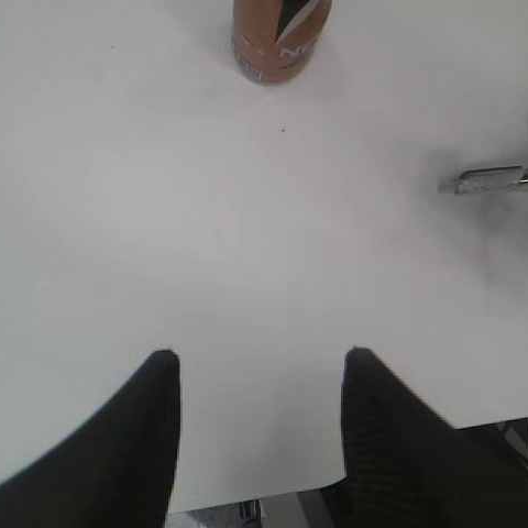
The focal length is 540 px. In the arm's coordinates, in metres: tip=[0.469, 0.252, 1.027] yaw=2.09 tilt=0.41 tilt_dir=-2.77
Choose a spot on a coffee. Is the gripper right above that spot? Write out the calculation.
Coffee: at (279, 45)
Spot straight below the gripper: (234, 303)
Offset right in the picture ≈ 0.023 m
Offset up in the picture ≈ 0.155 m
Picture right, in the arm's axes = (cos(yaw), sin(yaw)) = (cos(2.09), sin(2.09)) = (-0.496, 0.868)
Picture up, in the arm's axes = (-sin(yaw), cos(yaw)) = (-0.868, -0.496)
Move = offset right × picture right + offset up × picture up = 0.023 × (-0.496, 0.868) + 0.155 × (-0.868, -0.496) = (-0.146, -0.057) m
Target = tip + move = (0.469, 0.252) + (-0.146, -0.057) = (0.323, 0.195) m
Length of the move = √((-0.146)² + (-0.057)²) = 0.157 m
Lined up (within 0.02 m)? 0.157 ≥ 0.02, so no
